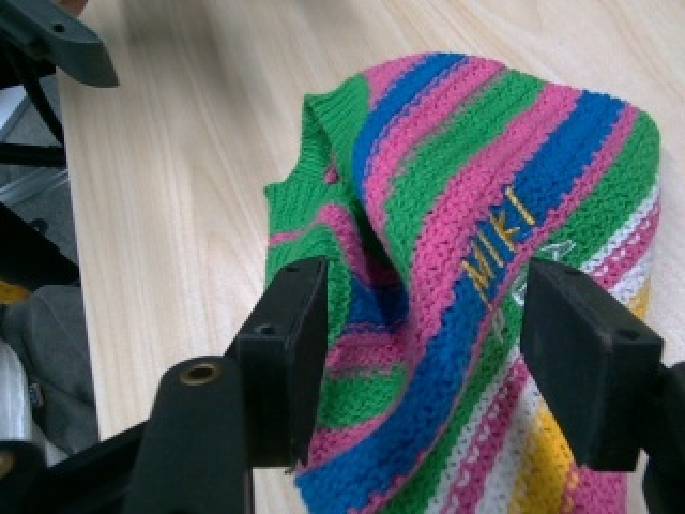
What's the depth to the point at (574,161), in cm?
The camera is 13 cm from the point at (574,161).
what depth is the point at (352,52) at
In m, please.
It's roughly 0.23 m from the lens.
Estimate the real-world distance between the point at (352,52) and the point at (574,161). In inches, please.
Around 5 in.
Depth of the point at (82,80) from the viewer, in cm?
Close to 16 cm.
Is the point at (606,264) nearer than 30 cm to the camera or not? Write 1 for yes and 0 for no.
1
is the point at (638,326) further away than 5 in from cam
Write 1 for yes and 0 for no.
0
